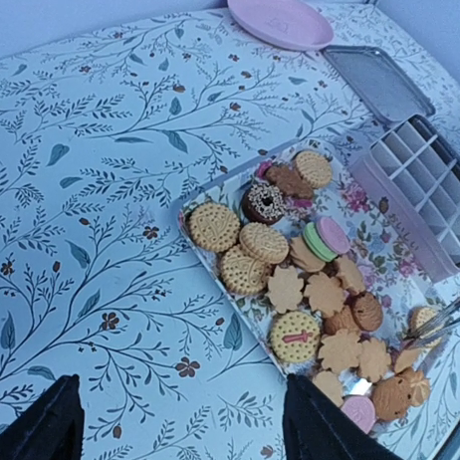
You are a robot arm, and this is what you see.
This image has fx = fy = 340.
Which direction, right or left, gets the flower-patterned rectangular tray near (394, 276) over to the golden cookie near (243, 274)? Left
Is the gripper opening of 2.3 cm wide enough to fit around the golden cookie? No
